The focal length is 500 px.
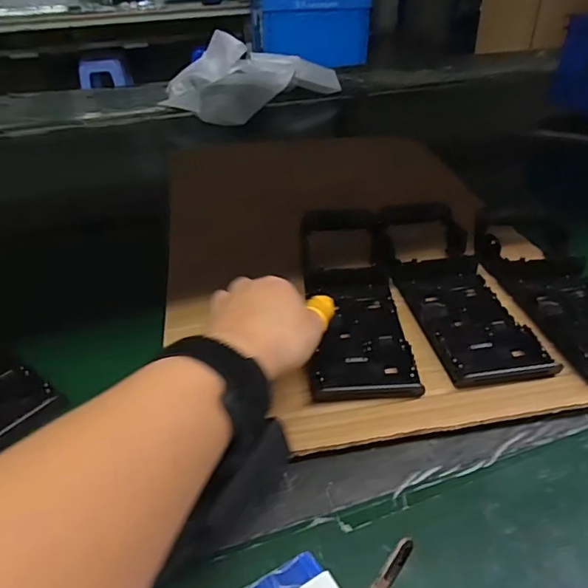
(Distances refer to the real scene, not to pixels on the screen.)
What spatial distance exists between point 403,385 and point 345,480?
8.2 cm

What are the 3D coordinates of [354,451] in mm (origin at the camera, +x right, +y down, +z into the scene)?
(38, 100, 317)

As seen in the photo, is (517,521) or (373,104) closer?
(517,521)

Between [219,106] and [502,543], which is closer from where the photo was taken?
[502,543]

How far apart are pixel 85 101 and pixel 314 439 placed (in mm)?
1167

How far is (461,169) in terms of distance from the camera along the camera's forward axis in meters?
1.066

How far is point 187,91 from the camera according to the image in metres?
0.972

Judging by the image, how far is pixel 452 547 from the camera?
265 millimetres

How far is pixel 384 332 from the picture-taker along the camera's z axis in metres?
0.396

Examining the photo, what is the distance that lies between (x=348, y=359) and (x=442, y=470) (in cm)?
10.1

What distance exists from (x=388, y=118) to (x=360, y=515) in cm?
98.0

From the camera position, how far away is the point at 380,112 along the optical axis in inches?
43.24

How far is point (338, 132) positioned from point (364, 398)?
909 mm

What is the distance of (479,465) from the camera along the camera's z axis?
308 millimetres

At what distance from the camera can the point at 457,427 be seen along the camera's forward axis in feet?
1.042

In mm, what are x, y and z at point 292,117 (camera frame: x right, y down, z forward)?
(-4, -394, 1118)

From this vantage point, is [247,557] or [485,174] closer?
[247,557]

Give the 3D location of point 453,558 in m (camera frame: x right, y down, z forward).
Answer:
(0.084, 0.138, 0.262)

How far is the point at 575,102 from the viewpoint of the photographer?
0.898 meters

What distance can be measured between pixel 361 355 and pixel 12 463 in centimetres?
25.2

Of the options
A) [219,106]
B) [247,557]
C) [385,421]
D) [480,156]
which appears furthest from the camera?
[480,156]

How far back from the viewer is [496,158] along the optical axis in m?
1.028

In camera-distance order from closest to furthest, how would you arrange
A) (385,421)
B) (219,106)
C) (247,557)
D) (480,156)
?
(247,557) < (385,421) < (219,106) < (480,156)
